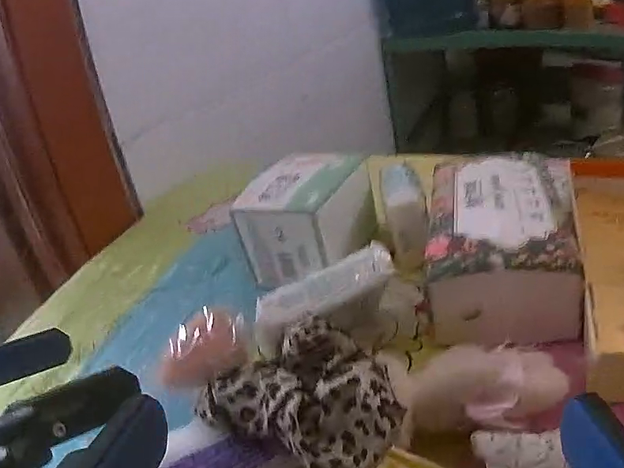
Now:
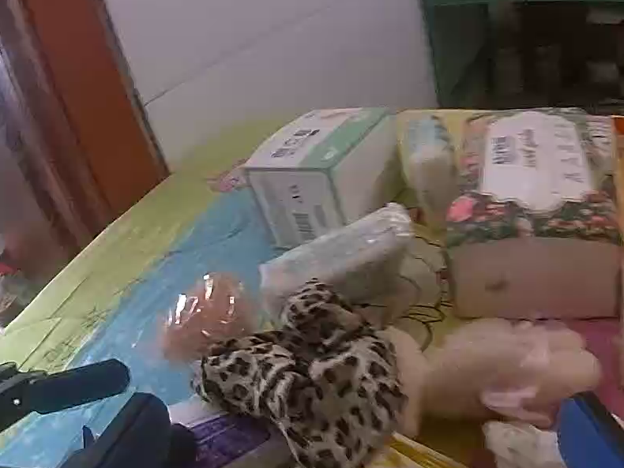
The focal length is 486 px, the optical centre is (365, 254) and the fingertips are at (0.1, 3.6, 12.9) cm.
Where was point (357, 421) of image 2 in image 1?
[362, 433]
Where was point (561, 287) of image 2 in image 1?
[530, 314]
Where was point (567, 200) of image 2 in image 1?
[533, 238]
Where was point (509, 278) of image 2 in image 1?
[483, 308]
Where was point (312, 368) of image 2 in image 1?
[318, 388]
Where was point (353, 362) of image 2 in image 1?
[355, 381]
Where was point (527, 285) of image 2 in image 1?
[499, 313]
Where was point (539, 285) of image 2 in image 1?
[510, 313]
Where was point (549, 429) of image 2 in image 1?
[534, 433]
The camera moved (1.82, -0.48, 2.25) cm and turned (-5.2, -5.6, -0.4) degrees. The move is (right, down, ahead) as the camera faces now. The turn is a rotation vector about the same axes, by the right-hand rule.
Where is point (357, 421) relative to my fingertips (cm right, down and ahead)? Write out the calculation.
Same point in image 1: (362, 433)
Lens distortion: small
Corrected for the turn = (362, 433) rotated by (5.2, 5.6, 0.4) degrees = (408, 385)
Parallax in x = 408 - 357 = 51 px
Pixels from centre = 408 - 365 = 43 px
Depth = (focal length · move right - pixels from centre · move ahead) / parallax = (486 · 1.82 - 43 · 2.25) / 51 = (884.52 - 96.75) / 51 = 787.77 / 51 = 15.4 cm
Right of the camera ≈ -0.3 cm
Down from the camera ≈ 5.6 cm
Offset = (right, down, depth) - fingertips = (-0.3, 5.6, 15.4) - (0.1, 3.6, 12.9) = (-0.4, 2.0, 2.5) cm
Is that point where the fingertips would close? no
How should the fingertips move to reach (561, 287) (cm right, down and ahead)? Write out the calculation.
Same point in image 1: (530, 314)
Lens distortion: too large to triangulate
Estimated depth ≈ 21.7 cm
Right of the camera ≈ 9.3 cm
Down from the camera ≈ 1.6 cm
Offset = (right, down, depth) - fingertips = (9.3, 1.6, 21.7) - (0.1, 3.6, 12.9) = (9.2, -2.0, 8.8) cm
Is that point where the fingertips would close? no
